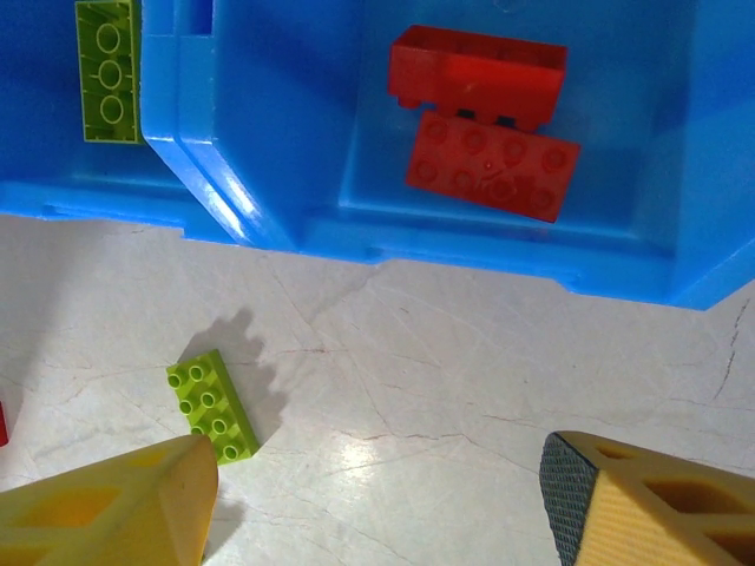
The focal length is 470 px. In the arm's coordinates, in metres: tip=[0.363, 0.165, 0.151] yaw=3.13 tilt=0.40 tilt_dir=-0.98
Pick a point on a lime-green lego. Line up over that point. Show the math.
Lime-green lego: pixel (208, 400)
Where the gripper would land: (443, 320)
Error right in the image ≈ -0.128 m
Error up in the image ≈ -0.048 m
Image right, in the arm's axes = (cos(yaw), sin(yaw)) = (cos(3.13), sin(3.13)) = (-1.000, 0.012)
Image up, in the arm's axes = (-sin(yaw), cos(yaw)) = (-0.012, -1.000)
Move = error right * image right + error up * image up = -0.128 * (-1.000, 0.012) + (-0.048) * (-0.012, -1.000) = (0.129, 0.046) m
Target = tip + move = (0.363, 0.165) + (0.129, 0.046) = (0.492, 0.211) m
Distance to move = sqrt(0.129^2 + 0.046^2) = 0.137 m
Lined up before the move (within 0.02 m)? 0.137 >= 0.02, so no
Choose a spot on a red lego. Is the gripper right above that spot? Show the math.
Red lego: pixel (510, 170)
Where the gripper would land: (443, 320)
Error right in the image ≈ 0.028 m
Error up in the image ≈ 0.067 m
Image right, in the arm's axes = (cos(yaw), sin(yaw)) = (cos(3.13), sin(3.13)) = (-1.000, 0.012)
Image up, in the arm's axes = (-sin(yaw), cos(yaw)) = (-0.012, -1.000)
Move = error right * image right + error up * image up = 0.028 * (-1.000, 0.012) + 0.067 * (-0.012, -1.000) = (-0.029, -0.067) m
Target = tip + move = (0.363, 0.165) + (-0.029, -0.067) = (0.334, 0.098) m
Distance to move = sqrt((-0.029)^2 + (-0.067)^2) = 0.073 m
Lined up (within 0.02 m)? 0.073 >= 0.02, so no
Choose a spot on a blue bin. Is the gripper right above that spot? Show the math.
Blue bin: pixel (35, 156)
Where the gripper would land: (443, 320)
Error right in the image ≈ -0.197 m
Error up in the image ≈ 0.083 m
Image right, in the arm's axes = (cos(yaw), sin(yaw)) = (cos(3.13), sin(3.13)) = (-1.000, 0.012)
Image up, in the arm's axes = (-sin(yaw), cos(yaw)) = (-0.012, -1.000)
Move = error right * image right + error up * image up = -0.197 * (-1.000, 0.012) + 0.083 * (-0.012, -1.000) = (0.196, -0.085) m
Target = tip + move = (0.363, 0.165) + (0.196, -0.085) = (0.559, 0.080) m
Distance to move = sqrt(0.196^2 + (-0.085)^2) = 0.214 m
Lined up (within 0.02 m)? 0.214 >= 0.02, so no
